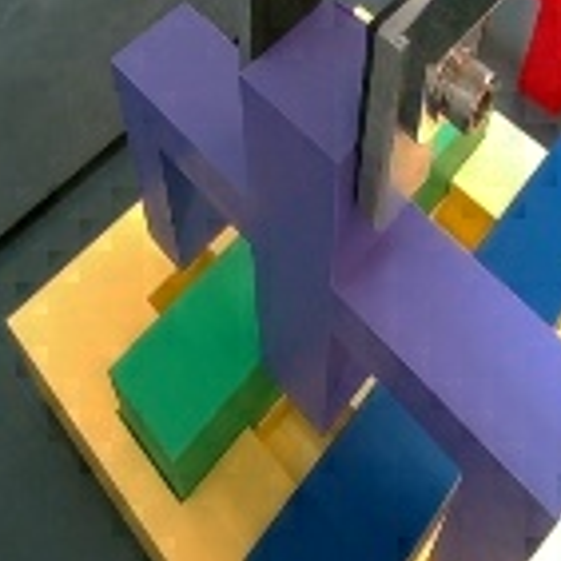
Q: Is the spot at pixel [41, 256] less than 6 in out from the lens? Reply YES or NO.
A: NO
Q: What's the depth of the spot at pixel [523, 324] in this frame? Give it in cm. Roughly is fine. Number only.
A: 15
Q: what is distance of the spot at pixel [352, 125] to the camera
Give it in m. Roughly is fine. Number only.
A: 0.13
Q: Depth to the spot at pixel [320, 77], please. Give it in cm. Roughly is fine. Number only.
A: 14
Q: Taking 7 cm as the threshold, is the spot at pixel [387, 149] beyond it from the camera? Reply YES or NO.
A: YES
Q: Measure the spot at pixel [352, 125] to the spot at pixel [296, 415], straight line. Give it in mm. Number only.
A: 158
